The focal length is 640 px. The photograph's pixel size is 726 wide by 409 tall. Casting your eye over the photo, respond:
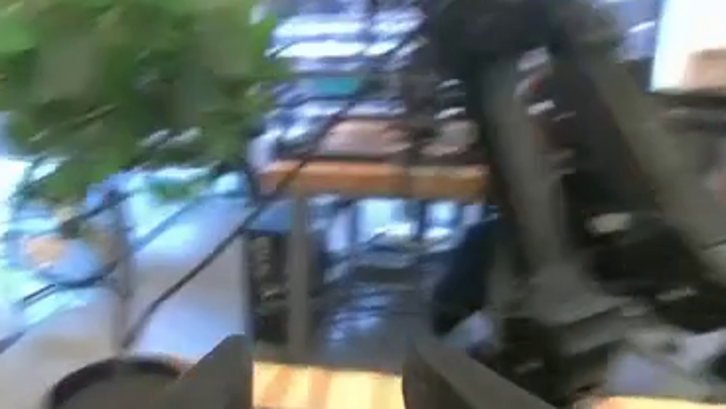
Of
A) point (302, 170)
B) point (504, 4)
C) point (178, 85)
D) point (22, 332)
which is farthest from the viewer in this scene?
point (22, 332)

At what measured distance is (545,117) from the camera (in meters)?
0.463

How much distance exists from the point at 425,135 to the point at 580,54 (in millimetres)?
1323

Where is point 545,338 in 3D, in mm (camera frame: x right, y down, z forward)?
(126, 95, 461)

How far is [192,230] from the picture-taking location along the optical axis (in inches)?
153.37

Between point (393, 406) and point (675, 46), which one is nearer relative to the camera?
point (393, 406)

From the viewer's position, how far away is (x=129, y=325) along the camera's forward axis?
2628mm

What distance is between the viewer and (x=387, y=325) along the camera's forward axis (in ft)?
7.858

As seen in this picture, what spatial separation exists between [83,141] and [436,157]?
1468mm

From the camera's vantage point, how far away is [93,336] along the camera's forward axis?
2514 mm

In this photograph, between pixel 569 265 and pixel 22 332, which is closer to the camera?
pixel 569 265

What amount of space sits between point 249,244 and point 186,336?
0.498 meters

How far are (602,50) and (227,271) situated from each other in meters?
2.973

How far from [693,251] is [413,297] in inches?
87.25

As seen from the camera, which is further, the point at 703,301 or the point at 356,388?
the point at 356,388

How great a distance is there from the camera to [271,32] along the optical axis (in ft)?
1.286

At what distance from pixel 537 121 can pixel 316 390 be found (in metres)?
0.353

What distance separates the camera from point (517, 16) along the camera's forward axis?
1.496 ft

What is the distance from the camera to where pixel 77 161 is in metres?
0.346

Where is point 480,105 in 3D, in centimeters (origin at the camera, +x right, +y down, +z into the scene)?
(8.3, -7.1, 48.6)

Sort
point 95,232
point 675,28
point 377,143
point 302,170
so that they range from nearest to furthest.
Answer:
1. point 302,170
2. point 377,143
3. point 95,232
4. point 675,28

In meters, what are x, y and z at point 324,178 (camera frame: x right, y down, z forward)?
(-0.108, -0.067, 1.730)

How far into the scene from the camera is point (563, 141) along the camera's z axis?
0.453m
